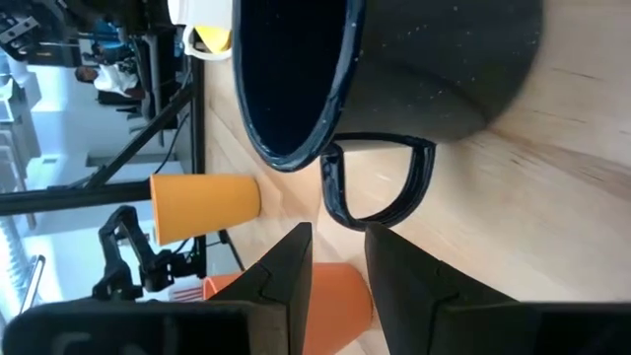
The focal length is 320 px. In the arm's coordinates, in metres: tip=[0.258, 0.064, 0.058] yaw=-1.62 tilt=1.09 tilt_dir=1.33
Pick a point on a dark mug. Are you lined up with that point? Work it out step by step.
Dark mug: pixel (367, 73)
Spot straight below the gripper: (484, 205)
Offset right in the image ≈ 0.012 m (measured parallel to the ground, though from here the point appears left of the landing spot)
Offset up in the image ≈ 0.051 m
Image right, in the arm's axes = (cos(yaw), sin(yaw)) = (cos(-1.62), sin(-1.62)) = (-0.049, -0.999)
Image up, in the arm's axes = (-sin(yaw), cos(yaw)) = (0.999, -0.049)
Move = offset right · image right + offset up · image up = 0.012 · (-0.049, -0.999) + 0.051 · (0.999, -0.049) = (0.050, -0.014) m
Target = tip + move = (0.258, 0.064) + (0.050, -0.014) = (0.308, 0.050) m
Length of the move = √(0.050² + (-0.014)²) = 0.052 m
Lined up (within 0.02 m)? 0.052 ≥ 0.02, so no
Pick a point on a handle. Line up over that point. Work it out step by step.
Handle: pixel (406, 202)
Spot straight below the gripper: (484, 205)
Offset right in the image ≈ -0.016 m
Offset up in the image ≈ 0.001 m
Image right, in the arm's axes = (cos(yaw), sin(yaw)) = (cos(-1.62), sin(-1.62)) = (-0.049, -0.999)
Image up, in the arm's axes = (-sin(yaw), cos(yaw)) = (0.999, -0.049)
Move = offset right · image right + offset up · image up = -0.016 · (-0.049, -0.999) + 0.001 · (0.999, -0.049) = (0.002, 0.016) m
Target = tip + move = (0.258, 0.064) + (0.002, 0.016) = (0.260, 0.080) m
Length of the move = √(0.002² + 0.016²) = 0.016 m
Already lined up (within 0.02 m)? 0.016 < 0.02, so yes
